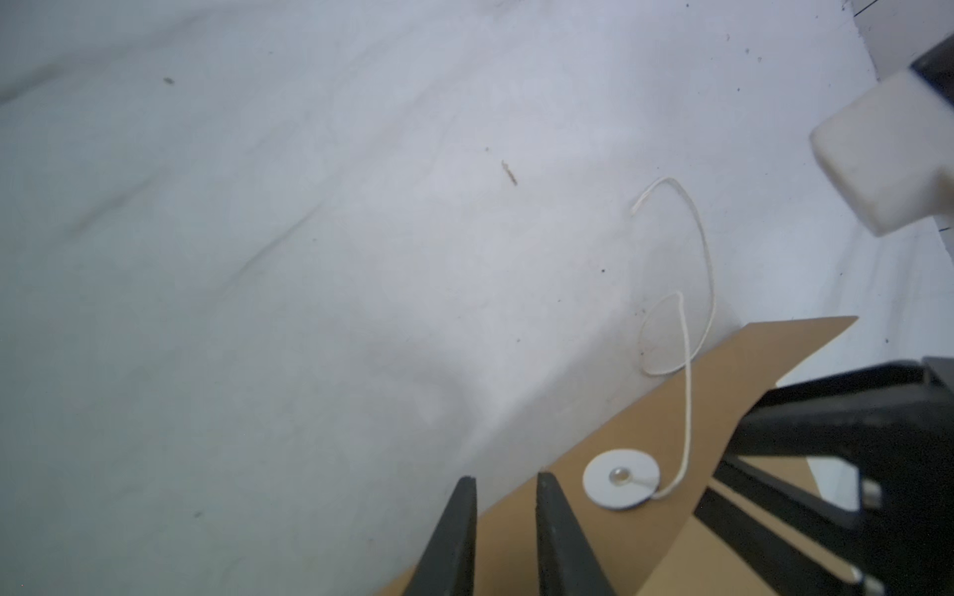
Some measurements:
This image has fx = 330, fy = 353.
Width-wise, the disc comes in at 2 cm.
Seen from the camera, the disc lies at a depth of 10 cm.
